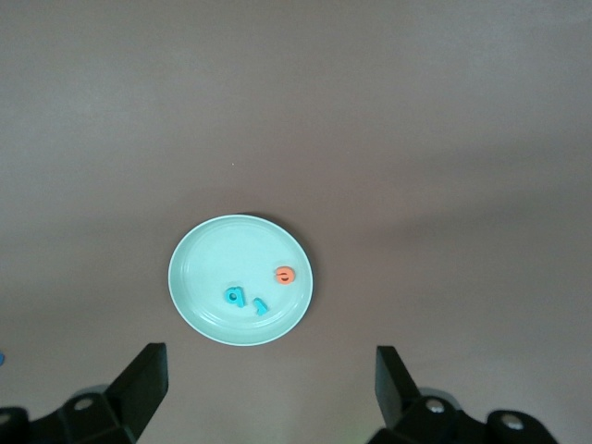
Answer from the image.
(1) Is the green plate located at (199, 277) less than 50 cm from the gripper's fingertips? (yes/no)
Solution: Yes
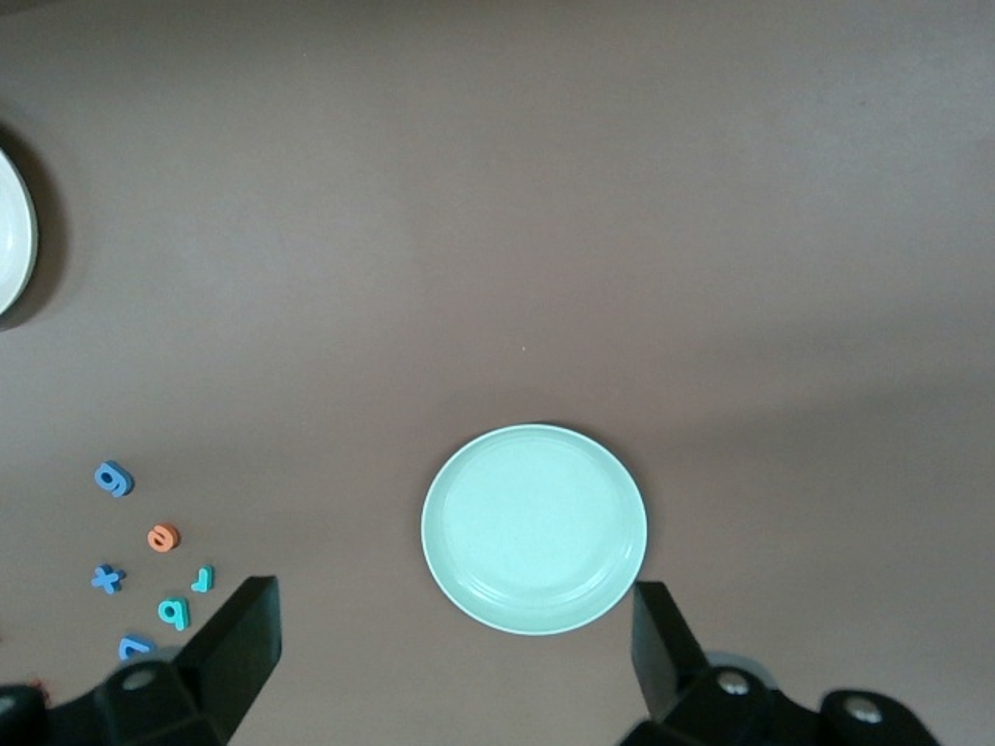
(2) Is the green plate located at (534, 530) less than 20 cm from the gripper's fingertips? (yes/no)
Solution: No
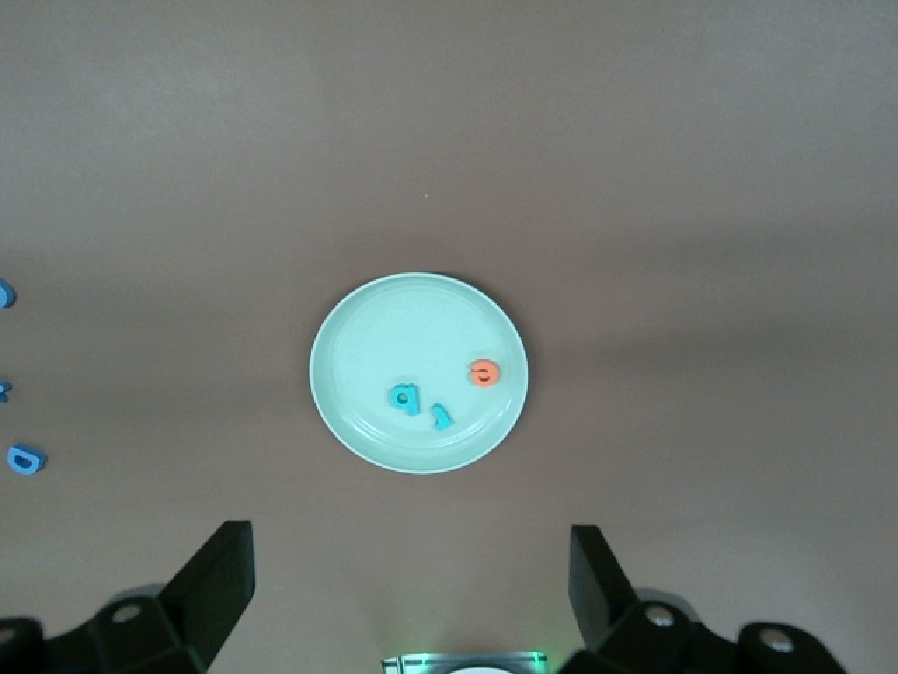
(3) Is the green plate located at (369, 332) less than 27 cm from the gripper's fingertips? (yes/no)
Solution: No
